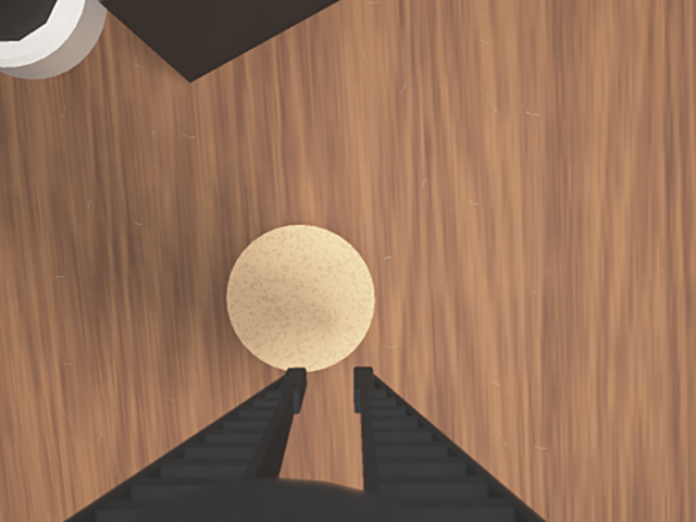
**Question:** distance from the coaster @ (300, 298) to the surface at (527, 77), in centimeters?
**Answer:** 17.9 centimetres.

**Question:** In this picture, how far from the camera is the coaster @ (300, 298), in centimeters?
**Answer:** 23.0 centimetres.

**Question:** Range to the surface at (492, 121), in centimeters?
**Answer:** 22.4 centimetres.

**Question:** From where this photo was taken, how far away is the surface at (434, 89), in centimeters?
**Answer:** 22.3 centimetres.

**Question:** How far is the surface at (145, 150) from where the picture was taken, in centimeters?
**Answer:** 22.9 centimetres.

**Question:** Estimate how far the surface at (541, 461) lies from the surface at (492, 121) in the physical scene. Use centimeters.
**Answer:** 20.4 centimetres.

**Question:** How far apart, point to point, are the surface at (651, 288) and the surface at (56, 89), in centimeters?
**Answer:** 36.3 centimetres.

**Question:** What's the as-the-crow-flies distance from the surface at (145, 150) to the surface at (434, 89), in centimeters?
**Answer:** 17.0 centimetres.

